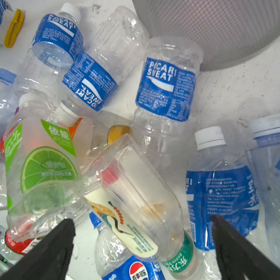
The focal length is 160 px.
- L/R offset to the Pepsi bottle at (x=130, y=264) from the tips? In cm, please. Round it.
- left by 1 cm
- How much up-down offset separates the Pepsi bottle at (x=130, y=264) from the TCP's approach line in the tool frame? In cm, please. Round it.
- down by 12 cm
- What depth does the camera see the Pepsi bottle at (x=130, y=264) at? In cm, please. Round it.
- approx. 19 cm
